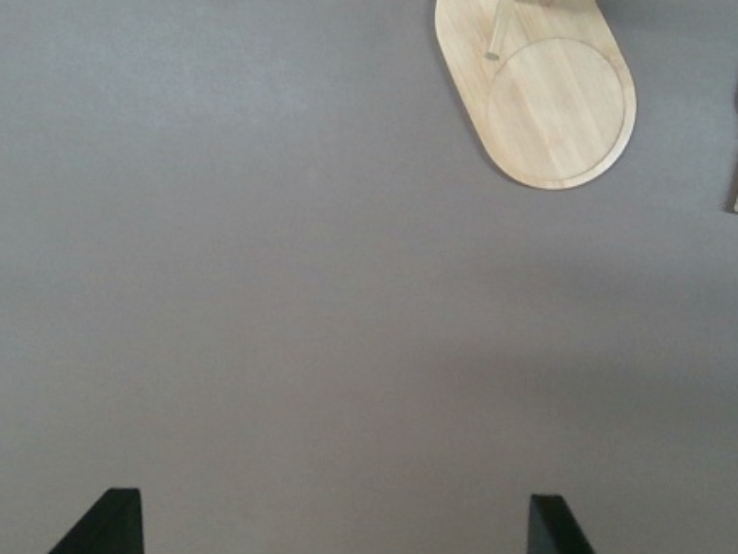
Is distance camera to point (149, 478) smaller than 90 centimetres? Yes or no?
Yes.
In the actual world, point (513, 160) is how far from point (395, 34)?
approx 14.9 centimetres
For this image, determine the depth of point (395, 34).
Maybe 56.7 centimetres.
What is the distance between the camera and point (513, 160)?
57.1 centimetres or so.
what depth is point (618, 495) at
Approximately 63.1 centimetres.
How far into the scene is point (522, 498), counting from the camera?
The camera is 63.5 centimetres from point (522, 498).
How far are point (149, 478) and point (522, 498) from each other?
They're about 36.6 centimetres apart.
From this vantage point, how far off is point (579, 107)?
I'd say 56.1 centimetres.
